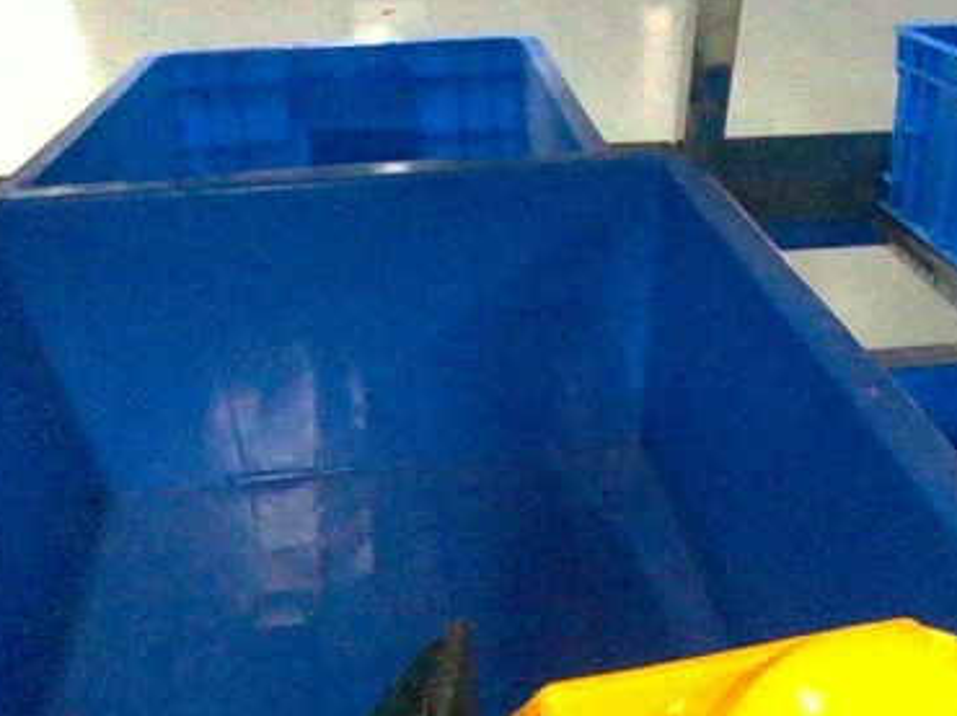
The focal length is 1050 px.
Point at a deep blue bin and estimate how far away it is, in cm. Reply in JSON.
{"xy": [203, 112], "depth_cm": 90.8}
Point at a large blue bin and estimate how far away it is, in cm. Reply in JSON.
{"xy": [133, 479], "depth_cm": 57.1}
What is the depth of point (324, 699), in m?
0.458
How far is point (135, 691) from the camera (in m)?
0.462
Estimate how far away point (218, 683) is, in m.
0.465
